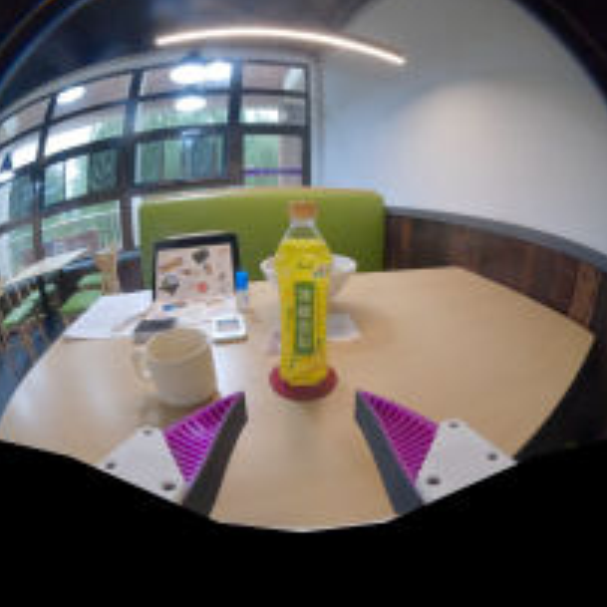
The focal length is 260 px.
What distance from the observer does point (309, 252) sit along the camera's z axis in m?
0.291

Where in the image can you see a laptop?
[198, 270]

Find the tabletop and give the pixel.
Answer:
(461,336)

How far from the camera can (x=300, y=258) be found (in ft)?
0.956

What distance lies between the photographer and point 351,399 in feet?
1.141

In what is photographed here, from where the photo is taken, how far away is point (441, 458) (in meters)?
0.069

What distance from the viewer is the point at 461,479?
0.179ft

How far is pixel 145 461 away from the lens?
0.064 metres

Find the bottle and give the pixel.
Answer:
[306,315]

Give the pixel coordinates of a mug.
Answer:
[174,363]

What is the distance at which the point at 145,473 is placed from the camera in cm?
5.8
